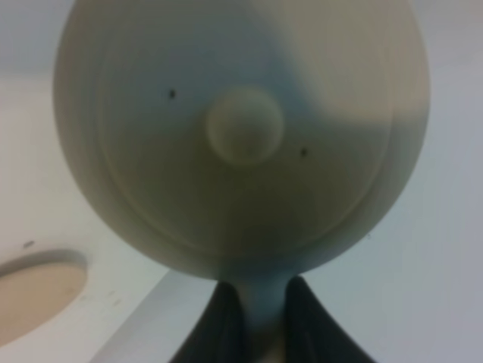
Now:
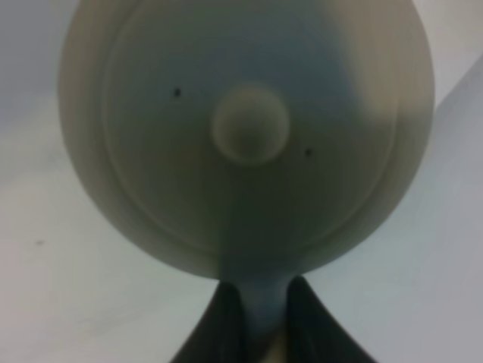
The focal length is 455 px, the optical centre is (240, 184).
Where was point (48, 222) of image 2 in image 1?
out of view
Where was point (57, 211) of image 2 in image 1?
out of view
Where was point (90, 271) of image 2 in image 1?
out of view
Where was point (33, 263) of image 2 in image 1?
out of view
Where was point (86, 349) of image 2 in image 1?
out of view
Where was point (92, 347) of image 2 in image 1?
out of view
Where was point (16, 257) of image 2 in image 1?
out of view
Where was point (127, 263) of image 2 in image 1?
out of view
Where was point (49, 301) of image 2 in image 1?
out of view
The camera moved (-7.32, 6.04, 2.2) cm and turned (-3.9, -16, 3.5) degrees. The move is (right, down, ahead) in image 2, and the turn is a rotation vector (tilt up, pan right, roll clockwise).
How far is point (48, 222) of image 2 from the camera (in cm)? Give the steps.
In image 1: out of view, so can't triangulate
Estimated depth ≈ 24.0 cm
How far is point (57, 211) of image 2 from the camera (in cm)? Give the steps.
In image 1: out of view, so can't triangulate
Estimated depth ≈ 23.6 cm
